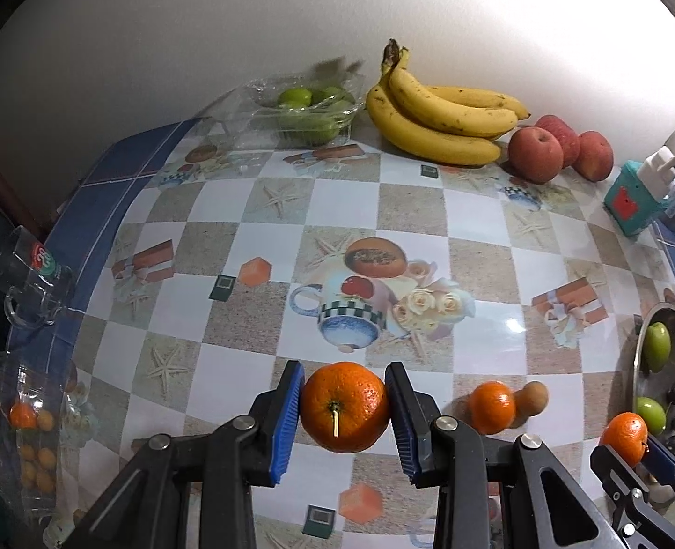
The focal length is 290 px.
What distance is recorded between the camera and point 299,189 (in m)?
0.290

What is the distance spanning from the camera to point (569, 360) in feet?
0.599

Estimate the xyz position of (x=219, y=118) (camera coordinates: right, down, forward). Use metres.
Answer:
(-0.153, -0.206, 0.313)

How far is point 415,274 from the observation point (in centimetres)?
23.5

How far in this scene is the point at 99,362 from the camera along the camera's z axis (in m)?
0.207

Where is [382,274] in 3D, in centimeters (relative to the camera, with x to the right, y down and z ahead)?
(3.7, 0.0, 23.7)

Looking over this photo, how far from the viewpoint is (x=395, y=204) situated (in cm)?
27.2

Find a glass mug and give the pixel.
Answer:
(31, 282)

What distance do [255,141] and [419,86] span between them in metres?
0.223

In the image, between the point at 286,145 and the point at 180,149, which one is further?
the point at 180,149

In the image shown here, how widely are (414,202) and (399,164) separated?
0.206ft

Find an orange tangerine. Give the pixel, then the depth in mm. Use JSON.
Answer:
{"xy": [344, 407], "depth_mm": 94}

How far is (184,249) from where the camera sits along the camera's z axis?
0.264 metres

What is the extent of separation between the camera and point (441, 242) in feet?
0.815

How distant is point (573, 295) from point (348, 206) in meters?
0.244

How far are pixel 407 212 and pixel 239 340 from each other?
0.624ft

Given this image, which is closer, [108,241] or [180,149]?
[108,241]

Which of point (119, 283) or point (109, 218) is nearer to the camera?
point (119, 283)

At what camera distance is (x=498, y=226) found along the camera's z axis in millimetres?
255
